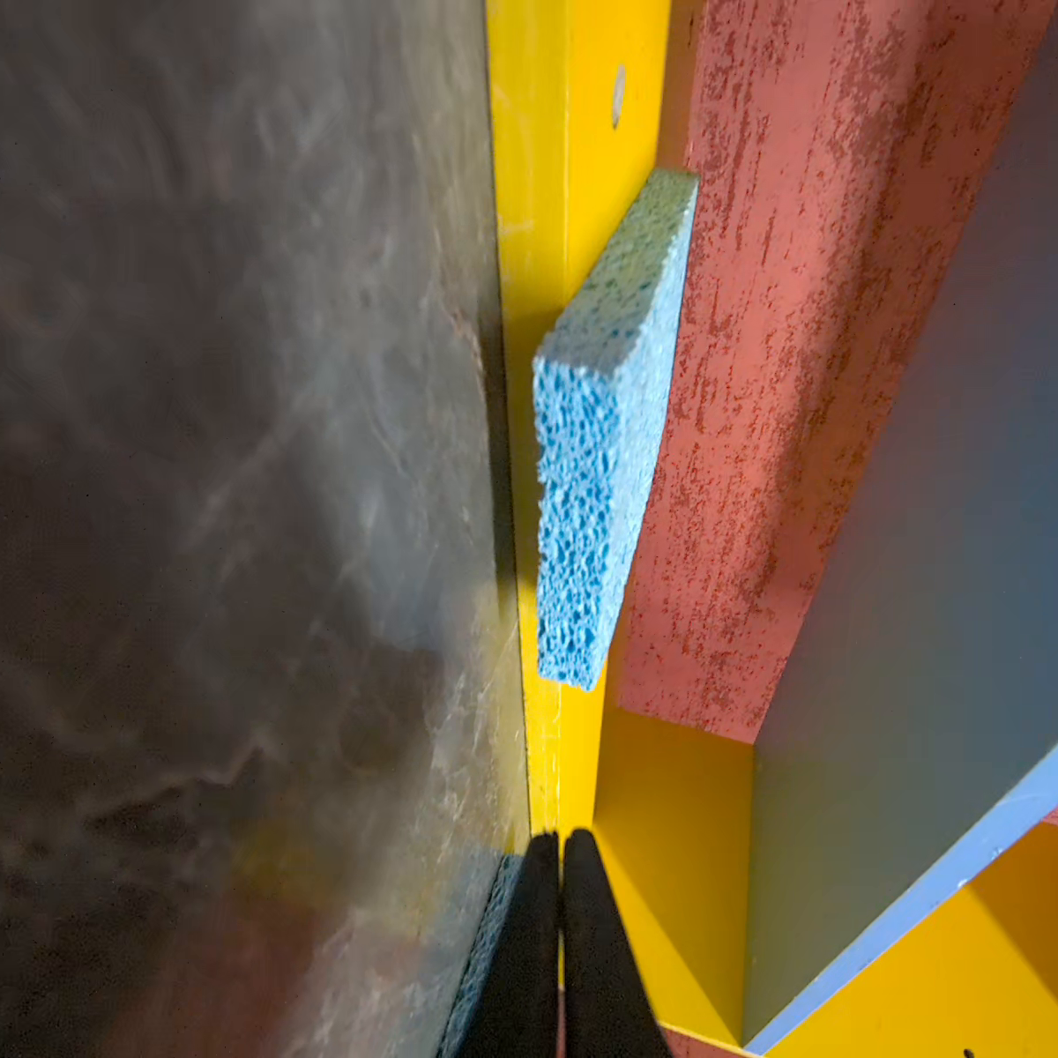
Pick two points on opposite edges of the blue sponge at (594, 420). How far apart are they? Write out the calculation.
Real size ~ 10.1 cm
Opposite edges: (556, 679), (625, 216)
Size in the image = sqrt((625 - 556)**2 + (679 - 216)**2) = 468 px
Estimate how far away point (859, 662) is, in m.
0.28
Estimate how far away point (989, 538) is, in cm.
18.4
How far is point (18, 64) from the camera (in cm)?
3.2
